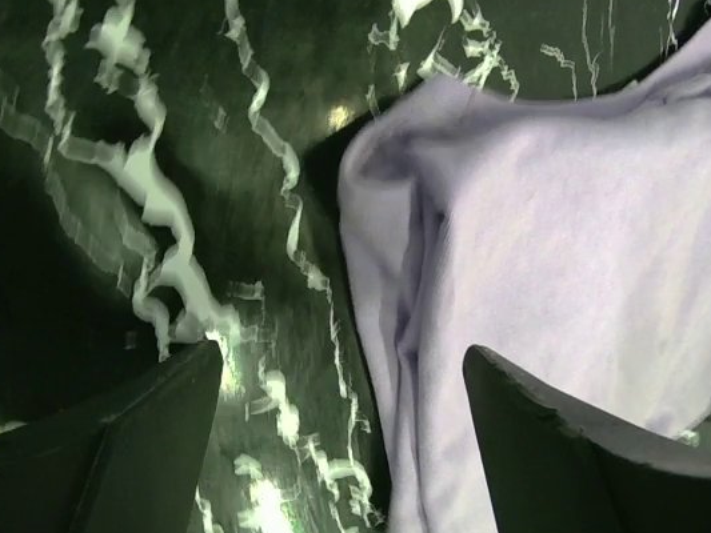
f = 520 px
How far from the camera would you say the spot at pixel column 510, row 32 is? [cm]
~18.6 cm
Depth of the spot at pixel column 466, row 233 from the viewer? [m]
~0.151 m
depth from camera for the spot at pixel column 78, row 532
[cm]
~7.1 cm
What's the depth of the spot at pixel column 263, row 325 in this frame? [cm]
~16.1 cm
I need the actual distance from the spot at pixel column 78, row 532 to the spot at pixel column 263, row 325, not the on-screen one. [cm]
~9.2 cm
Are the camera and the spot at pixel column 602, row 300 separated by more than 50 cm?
no
